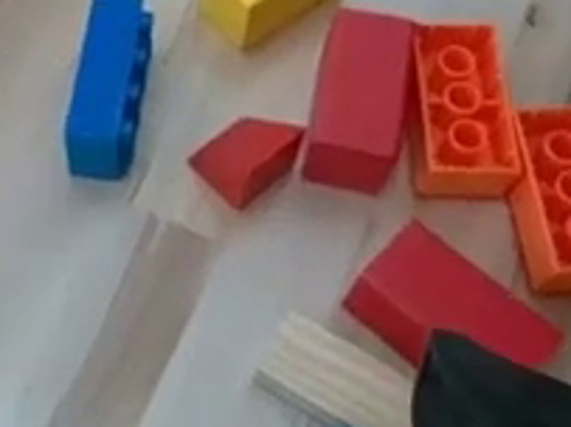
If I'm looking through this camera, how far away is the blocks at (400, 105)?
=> about 344 mm
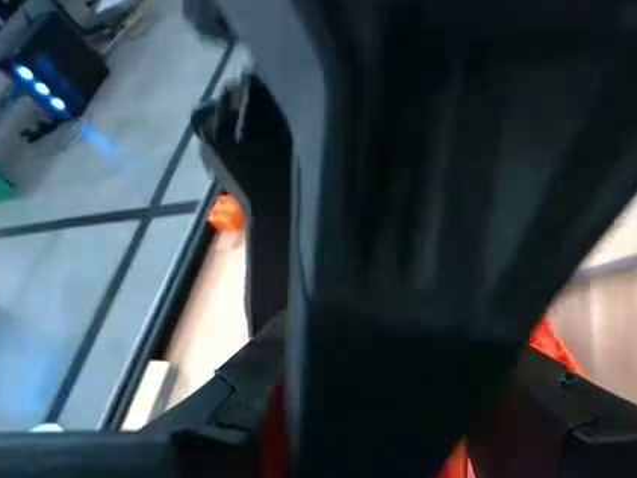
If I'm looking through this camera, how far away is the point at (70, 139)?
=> about 3254 mm
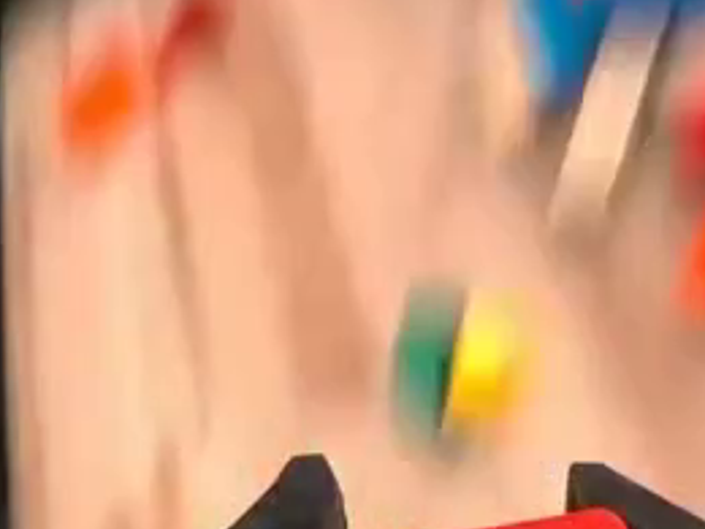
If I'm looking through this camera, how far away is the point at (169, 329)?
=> about 472 mm
